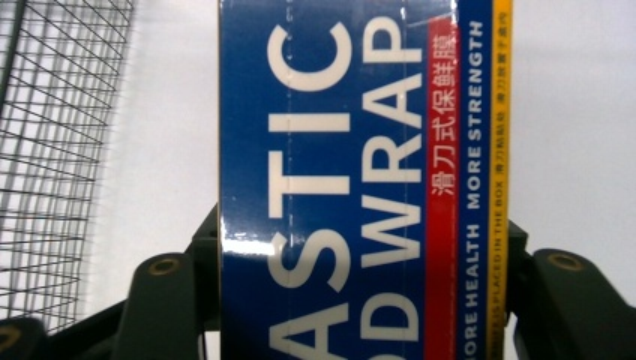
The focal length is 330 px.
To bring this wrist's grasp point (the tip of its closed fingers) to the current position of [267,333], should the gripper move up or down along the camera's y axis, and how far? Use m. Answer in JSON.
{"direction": "down", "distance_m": 0.019}

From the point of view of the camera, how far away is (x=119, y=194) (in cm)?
22.4

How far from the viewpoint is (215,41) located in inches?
9.19

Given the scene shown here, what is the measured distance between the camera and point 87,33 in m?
0.239

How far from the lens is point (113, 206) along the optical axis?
0.223 m

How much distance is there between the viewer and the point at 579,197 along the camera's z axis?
0.683 feet

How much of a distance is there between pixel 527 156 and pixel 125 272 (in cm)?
27.8

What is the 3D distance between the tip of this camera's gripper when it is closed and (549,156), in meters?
0.177

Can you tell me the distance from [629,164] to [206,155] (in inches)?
10.97

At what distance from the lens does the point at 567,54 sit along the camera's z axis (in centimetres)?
22.0

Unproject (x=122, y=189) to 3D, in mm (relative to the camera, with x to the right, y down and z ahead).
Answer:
(-135, 6, 224)

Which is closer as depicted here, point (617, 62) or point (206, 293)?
point (206, 293)

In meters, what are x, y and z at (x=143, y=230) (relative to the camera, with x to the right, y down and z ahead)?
(-0.118, 0.033, 0.220)

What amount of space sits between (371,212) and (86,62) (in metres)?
0.269

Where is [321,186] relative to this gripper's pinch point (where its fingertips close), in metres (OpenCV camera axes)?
(-0.008, -0.007, -0.055)

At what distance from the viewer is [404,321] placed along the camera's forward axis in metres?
0.057

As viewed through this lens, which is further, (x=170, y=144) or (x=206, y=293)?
(x=170, y=144)

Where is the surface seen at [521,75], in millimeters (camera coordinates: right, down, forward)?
(139, -71, 219)

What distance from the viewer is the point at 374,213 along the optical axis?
5.7 cm

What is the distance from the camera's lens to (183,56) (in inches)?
9.18

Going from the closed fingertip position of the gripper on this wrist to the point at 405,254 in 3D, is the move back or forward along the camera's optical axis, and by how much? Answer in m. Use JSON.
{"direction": "back", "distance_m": 0.056}

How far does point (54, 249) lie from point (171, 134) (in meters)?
0.112

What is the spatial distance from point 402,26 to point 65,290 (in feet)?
0.866

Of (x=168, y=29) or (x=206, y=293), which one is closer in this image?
(x=206, y=293)

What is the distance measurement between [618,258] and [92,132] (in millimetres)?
360
